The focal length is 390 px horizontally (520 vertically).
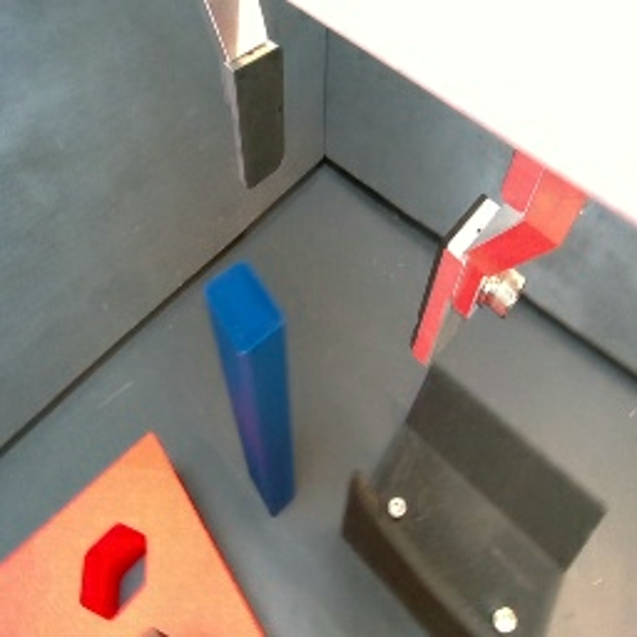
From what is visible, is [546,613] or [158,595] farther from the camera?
[546,613]

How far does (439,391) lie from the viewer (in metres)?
0.274

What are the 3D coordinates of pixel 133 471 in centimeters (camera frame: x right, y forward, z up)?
(-10.4, 22.5, -6.6)

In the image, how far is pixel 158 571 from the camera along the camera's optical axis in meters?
0.200

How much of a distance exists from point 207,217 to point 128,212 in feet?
0.224

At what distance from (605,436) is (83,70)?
45.4 cm

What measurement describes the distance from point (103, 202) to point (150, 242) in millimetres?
42

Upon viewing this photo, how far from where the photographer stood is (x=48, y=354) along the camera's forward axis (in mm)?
291

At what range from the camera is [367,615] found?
9.26 inches

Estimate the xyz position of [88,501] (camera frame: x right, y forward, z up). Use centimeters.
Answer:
(-12.5, 21.7, -7.6)

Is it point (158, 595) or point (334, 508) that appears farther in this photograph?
point (334, 508)

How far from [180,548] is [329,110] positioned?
0.360 metres

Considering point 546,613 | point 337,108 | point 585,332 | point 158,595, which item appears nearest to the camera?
point 158,595

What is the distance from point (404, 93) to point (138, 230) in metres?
0.271

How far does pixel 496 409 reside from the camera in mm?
301

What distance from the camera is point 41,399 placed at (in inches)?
11.37

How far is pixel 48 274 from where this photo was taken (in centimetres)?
29.0

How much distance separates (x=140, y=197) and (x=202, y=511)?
0.199m

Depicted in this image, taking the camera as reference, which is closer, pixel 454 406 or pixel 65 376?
pixel 454 406

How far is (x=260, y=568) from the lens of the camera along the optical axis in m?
0.247

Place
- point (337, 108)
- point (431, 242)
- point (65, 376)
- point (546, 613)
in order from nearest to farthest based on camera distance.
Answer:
1. point (546, 613)
2. point (65, 376)
3. point (431, 242)
4. point (337, 108)

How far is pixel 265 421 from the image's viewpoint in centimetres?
18.1

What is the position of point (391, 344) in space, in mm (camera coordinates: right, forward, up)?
(68, 329, -15)
